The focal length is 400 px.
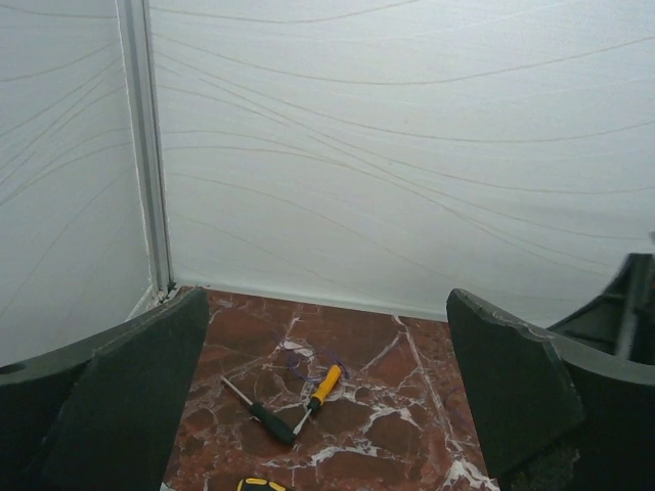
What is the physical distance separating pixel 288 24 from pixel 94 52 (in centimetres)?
25.4

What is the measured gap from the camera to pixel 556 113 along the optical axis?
575 mm

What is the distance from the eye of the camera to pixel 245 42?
22.36 inches

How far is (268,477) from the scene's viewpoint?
0.459m

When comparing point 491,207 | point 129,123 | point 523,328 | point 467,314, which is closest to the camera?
point 523,328

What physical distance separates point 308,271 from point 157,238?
0.279 metres

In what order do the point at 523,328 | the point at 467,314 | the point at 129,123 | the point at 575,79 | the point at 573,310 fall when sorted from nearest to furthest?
1. the point at 523,328
2. the point at 467,314
3. the point at 575,79
4. the point at 129,123
5. the point at 573,310

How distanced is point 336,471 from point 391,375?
7.00 inches

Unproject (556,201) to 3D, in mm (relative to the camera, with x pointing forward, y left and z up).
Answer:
(638, -365, 74)

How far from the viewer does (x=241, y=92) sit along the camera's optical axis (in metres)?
0.602

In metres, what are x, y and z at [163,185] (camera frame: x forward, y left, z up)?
(0.684, 0.284, 0.105)

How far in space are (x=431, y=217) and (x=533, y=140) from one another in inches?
7.49

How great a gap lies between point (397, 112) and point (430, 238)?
0.733 ft

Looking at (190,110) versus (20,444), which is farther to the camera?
(190,110)

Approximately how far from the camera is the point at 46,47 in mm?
426

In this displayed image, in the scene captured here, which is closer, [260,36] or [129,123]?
[260,36]

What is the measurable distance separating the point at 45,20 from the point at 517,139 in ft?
2.018

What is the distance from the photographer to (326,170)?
2.129 ft

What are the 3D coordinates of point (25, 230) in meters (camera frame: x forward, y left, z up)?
(0.429, 0.329, 0.018)

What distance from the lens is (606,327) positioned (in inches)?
13.20

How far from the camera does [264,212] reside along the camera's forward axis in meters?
0.696

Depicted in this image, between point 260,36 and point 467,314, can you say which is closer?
point 467,314

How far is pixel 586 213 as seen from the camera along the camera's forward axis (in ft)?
2.113
